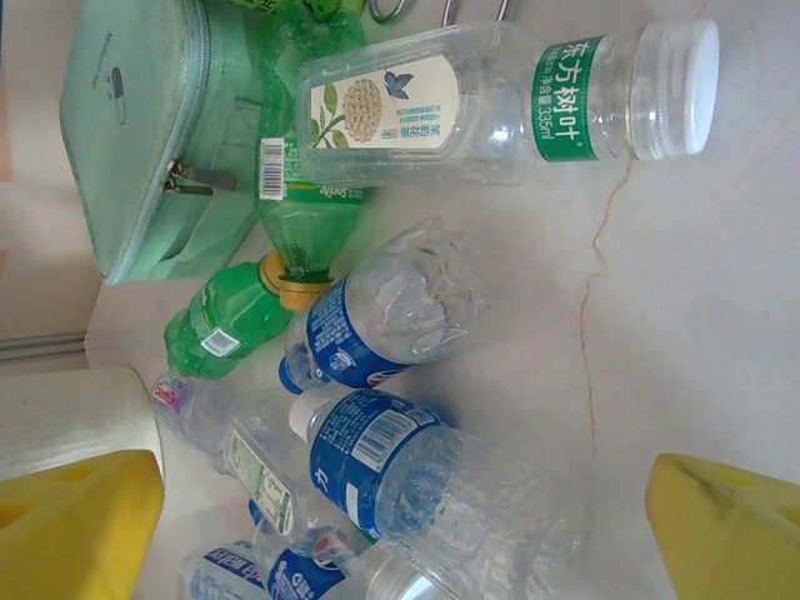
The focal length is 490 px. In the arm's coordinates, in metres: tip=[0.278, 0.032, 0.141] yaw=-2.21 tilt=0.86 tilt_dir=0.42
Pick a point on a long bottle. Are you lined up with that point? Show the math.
Long bottle: at (490, 524)
Where the gripper would land if lowered straight down: (649, 368)
Offset right in the image ≈ -0.048 m
Offset up in the image ≈ -0.069 m
Image right, in the arm's axes = (cos(yaw), sin(yaw)) = (cos(-2.21), sin(-2.21)) = (-0.597, -0.803)
Image up, in the arm's axes = (-sin(yaw), cos(yaw)) = (0.803, -0.597)
Move = offset right · image right + offset up · image up = -0.048 · (-0.597, -0.803) + (-0.069) · (0.803, -0.597) = (-0.027, 0.080) m
Goal = tip + move = (0.278, 0.032) + (-0.027, 0.080) = (0.251, 0.112) m
Length of the move = √((-0.027)² + 0.080²) = 0.084 m
Lined up (within 0.02 m)? 0.084 ≥ 0.02, so no
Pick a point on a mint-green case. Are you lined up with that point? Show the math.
Mint-green case: at (163, 86)
Where the gripper would land if lowered straight down: (649, 368)
Offset right in the image ≈ -0.229 m
Offset up in the image ≈ 0.135 m
Image right, in the arm's axes = (cos(yaw), sin(yaw)) = (cos(-2.21), sin(-2.21)) = (-0.597, -0.803)
Image up, in the arm's axes = (-sin(yaw), cos(yaw)) = (0.803, -0.597)
Move = offset right · image right + offset up · image up = -0.229 · (-0.597, -0.803) + 0.135 · (0.803, -0.597) = (0.245, 0.103) m
Goal = tip + move = (0.278, 0.032) + (0.245, 0.103) = (0.523, 0.135) m
Length of the move = √(0.245² + 0.103²) = 0.266 m
Lined up (within 0.02 m)? 0.266 ≥ 0.02, so no
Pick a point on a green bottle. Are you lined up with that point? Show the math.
Green bottle: at (234, 313)
Where the gripper would land if lowered straight down: (649, 368)
Offset right in the image ≈ -0.240 m
Offset up in the image ≈ 0.005 m
Image right, in the arm's axes = (cos(yaw), sin(yaw)) = (cos(-2.21), sin(-2.21)) = (-0.597, -0.803)
Image up, in the arm's axes = (-sin(yaw), cos(yaw)) = (0.803, -0.597)
Move = offset right · image right + offset up · image up = -0.240 · (-0.597, -0.803) + 0.005 · (0.803, -0.597) = (0.147, 0.190) m
Goal = tip + move = (0.278, 0.032) + (0.147, 0.190) = (0.425, 0.222) m
Length of the move = √(0.147² + 0.190²) = 0.240 m
Lined up (within 0.02 m)? 0.240 ≥ 0.02, so no
